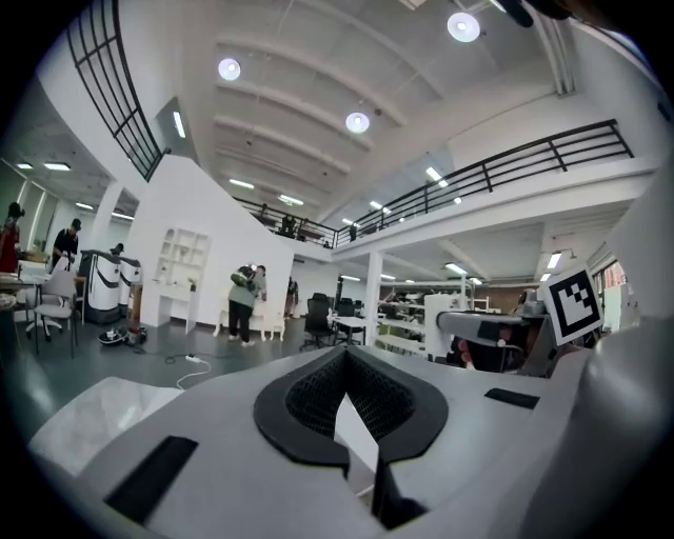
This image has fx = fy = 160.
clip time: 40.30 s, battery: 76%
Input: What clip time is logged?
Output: The logged clip time is 40.30 s.
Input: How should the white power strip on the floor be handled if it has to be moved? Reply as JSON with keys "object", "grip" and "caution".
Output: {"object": "white power strip", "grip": "hold the plastic body, not the cord", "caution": "unplug it first and don't pull or snag the cable"}
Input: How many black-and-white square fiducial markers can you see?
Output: There is one black-and-white fiducial marker.
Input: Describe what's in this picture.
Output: A fisheye view over a gripper's dark jaws shows a large white two-level workspace with black railings, a few people, chairs, shelves and equipment on a dark floor.
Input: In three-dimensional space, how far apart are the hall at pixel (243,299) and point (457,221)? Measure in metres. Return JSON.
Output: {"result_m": 4.46}
